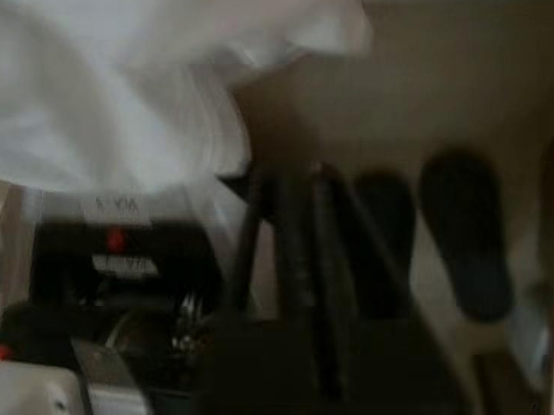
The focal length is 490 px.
- what depth is the surface at [401, 190] at
A. 811 millimetres
B. 1596 millimetres
- A
- what depth is the surface at [387, 165] at
A. 1541 millimetres
B. 804 millimetres
- B
- what depth is the surface at [32, 404] at
A. 150 millimetres
B. 240 millimetres
C. 386 millimetres
D. 93 millimetres
- C
- what depth is the surface at [311, 128] at
A. 810 millimetres
B. 571 millimetres
- A
- what depth is the surface at [296, 128] at
A. 2289 millimetres
B. 819 millimetres
C. 1370 millimetres
D. 490 millimetres
- B
- what depth is the surface at [463, 141] at
A. 166 millimetres
B. 356 millimetres
C. 762 millimetres
D. 78 millimetres
- C
- Tell me the distance from the viewpoint to the surface at [415, 146].
A. 1101 millimetres
B. 780 millimetres
C. 2190 millimetres
D. 1553 millimetres
- B
